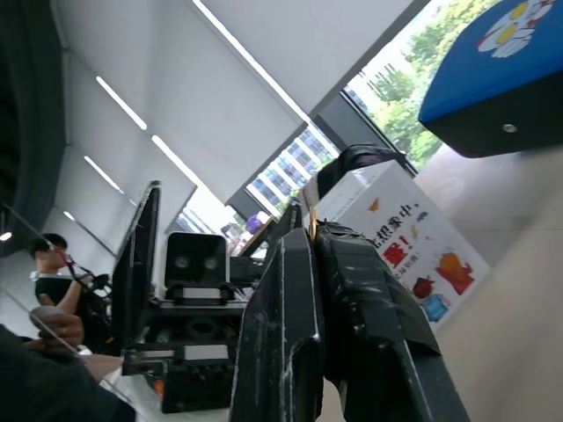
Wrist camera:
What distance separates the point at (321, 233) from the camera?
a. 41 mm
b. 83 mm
b
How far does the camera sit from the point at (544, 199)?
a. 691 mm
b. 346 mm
b
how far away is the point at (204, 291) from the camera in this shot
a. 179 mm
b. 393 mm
a
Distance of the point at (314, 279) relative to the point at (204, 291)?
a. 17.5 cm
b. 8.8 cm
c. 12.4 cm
c
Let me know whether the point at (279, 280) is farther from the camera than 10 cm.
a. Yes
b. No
b
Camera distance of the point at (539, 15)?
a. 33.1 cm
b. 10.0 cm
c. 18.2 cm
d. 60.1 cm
a
